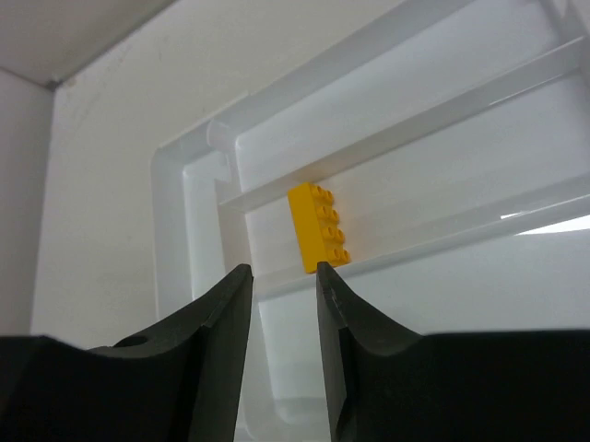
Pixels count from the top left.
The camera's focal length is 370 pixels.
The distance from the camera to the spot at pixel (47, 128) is 0.68 m.
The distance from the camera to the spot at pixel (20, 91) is 0.65 m.
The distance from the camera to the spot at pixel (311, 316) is 0.28 m.
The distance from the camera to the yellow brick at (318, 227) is 0.25 m.
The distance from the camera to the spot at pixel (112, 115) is 0.50 m.
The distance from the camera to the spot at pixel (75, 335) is 0.47 m.
